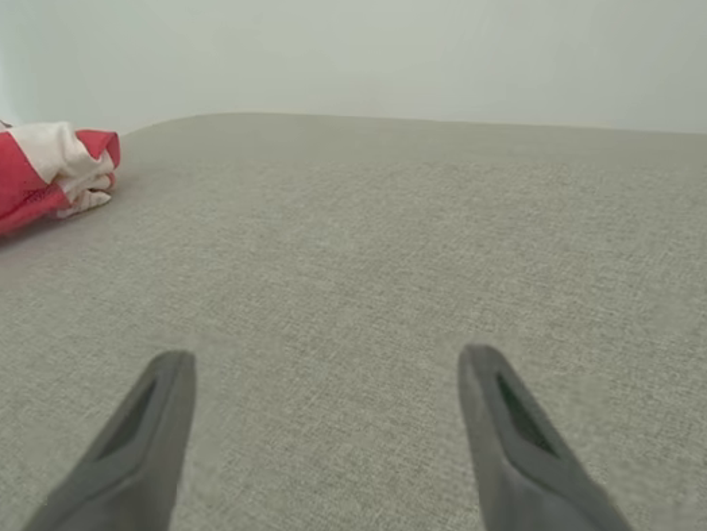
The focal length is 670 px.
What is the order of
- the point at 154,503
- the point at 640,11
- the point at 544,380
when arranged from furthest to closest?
1. the point at 640,11
2. the point at 544,380
3. the point at 154,503

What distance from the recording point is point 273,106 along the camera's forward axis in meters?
0.768

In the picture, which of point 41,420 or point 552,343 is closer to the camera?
point 552,343

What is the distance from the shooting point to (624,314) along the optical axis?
21.7 centimetres

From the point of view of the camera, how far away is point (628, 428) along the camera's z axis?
0.176 m

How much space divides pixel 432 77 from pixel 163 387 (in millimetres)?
576

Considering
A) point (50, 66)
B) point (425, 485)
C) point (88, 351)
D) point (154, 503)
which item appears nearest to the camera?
point (154, 503)

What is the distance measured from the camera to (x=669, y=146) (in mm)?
334

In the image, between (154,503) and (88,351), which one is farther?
(88,351)

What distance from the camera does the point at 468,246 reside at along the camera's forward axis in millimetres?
273

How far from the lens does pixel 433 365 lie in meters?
0.214

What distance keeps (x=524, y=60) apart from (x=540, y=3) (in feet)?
0.146

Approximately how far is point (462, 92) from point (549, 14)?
0.336ft

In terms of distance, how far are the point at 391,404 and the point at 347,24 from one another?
0.532 metres

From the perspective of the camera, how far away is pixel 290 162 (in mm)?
412

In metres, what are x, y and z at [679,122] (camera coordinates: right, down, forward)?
(0.250, -0.109, 0.523)

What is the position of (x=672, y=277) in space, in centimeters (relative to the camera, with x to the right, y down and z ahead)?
(11.0, 0.4, 22.9)

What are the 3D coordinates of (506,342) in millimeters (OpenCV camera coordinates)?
(51, 25, 216)

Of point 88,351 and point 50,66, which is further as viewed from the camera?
point 50,66

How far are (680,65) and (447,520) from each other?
457 millimetres

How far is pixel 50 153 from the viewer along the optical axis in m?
0.374

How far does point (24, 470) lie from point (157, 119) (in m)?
0.751

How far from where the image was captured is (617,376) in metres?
0.194
